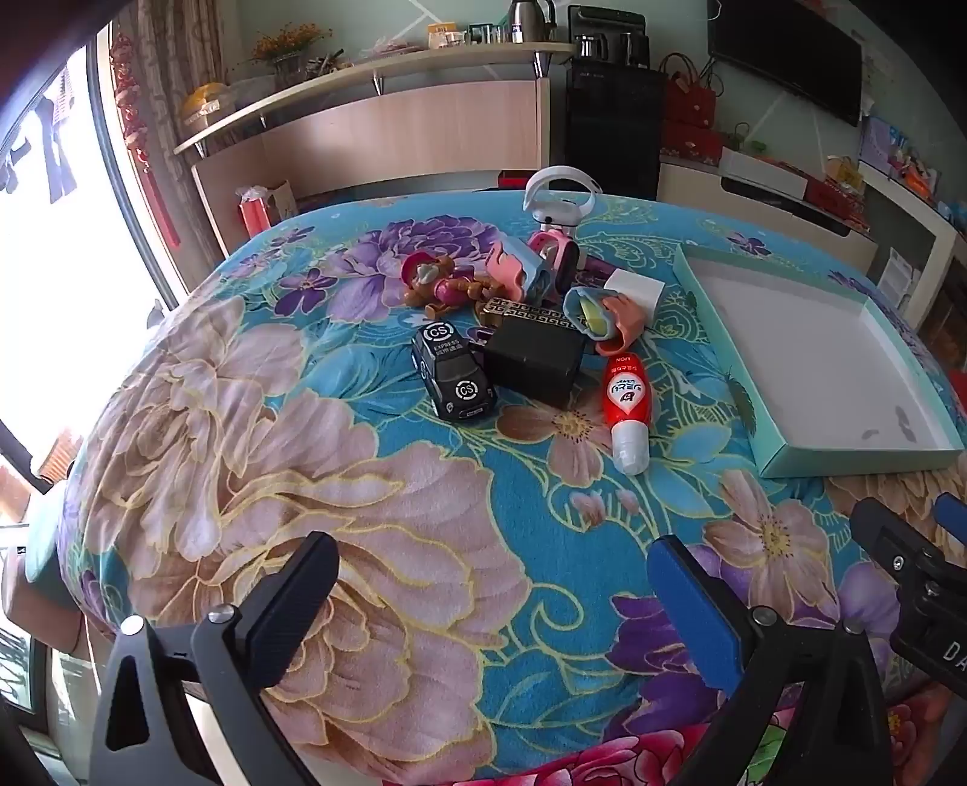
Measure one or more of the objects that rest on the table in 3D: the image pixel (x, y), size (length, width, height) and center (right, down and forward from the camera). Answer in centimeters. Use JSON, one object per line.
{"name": "red glue bottle", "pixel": [627, 395], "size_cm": [7.2, 2.5, 1.6], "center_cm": [7.7, 1.1, 18.9]}
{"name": "black toy car", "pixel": [459, 389], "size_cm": [6.1, 3.1, 2.8], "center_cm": [-1.9, -1.0, 20.9]}
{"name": "black box", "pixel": [538, 361], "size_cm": [5.2, 3.9, 2.4], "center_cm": [3.1, -1.8, 21.4]}

